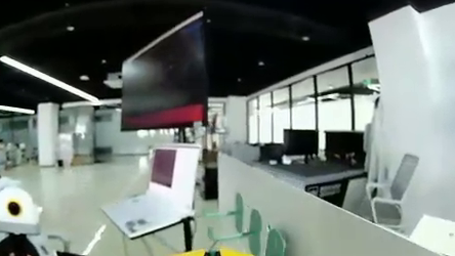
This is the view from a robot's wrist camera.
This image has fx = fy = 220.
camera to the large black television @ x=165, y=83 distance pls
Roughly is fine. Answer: around 27 inches
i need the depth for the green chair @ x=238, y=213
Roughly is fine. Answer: around 9 inches
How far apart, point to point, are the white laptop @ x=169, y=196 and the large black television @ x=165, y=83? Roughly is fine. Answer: around 17 inches
